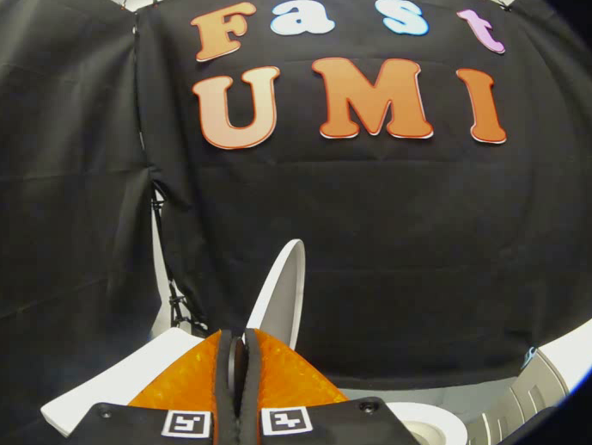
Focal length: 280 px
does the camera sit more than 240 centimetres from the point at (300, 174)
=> No
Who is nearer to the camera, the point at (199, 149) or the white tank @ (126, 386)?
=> The white tank @ (126, 386)
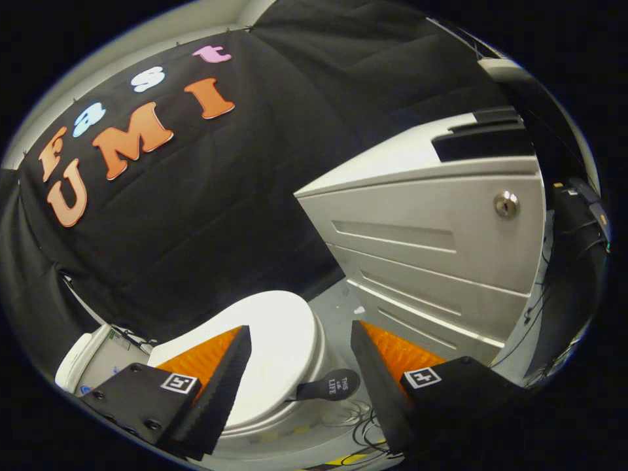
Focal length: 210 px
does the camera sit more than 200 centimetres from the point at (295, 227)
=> No
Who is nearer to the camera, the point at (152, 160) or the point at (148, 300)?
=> The point at (152, 160)
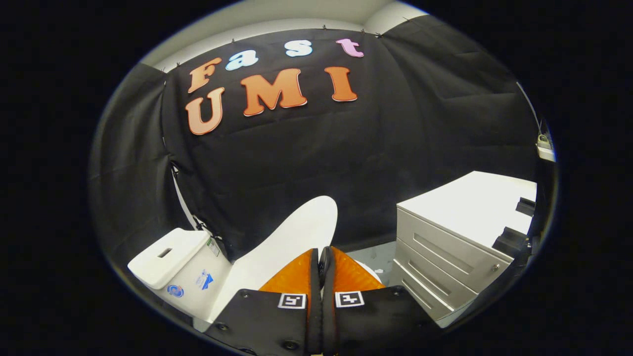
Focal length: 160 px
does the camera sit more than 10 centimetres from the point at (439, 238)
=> Yes
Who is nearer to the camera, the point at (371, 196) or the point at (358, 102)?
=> The point at (358, 102)
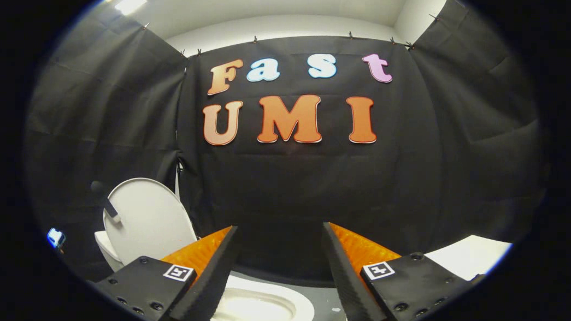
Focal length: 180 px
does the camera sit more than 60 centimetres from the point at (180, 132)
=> Yes
